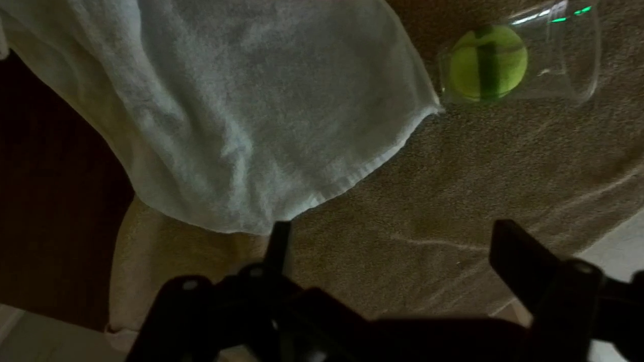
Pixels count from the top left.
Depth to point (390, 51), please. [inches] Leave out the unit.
13.4
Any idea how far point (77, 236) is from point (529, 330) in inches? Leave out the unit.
22.8
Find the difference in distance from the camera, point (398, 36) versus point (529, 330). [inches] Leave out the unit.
9.9
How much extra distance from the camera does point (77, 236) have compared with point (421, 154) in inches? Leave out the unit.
3.6
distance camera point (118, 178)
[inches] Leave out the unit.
17.8
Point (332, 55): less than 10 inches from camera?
No.
